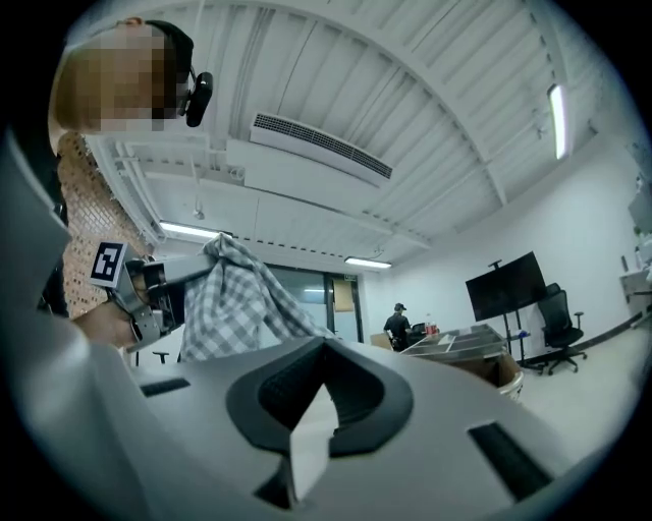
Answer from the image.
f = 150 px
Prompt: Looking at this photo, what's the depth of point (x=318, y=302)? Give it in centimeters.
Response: 365.0cm

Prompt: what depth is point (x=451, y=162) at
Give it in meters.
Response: 1.489m

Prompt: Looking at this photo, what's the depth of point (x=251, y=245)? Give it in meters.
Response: 3.037m

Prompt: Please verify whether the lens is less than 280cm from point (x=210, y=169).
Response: yep

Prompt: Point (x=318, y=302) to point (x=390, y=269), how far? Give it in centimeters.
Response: 226.7cm

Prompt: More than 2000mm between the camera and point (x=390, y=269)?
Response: yep

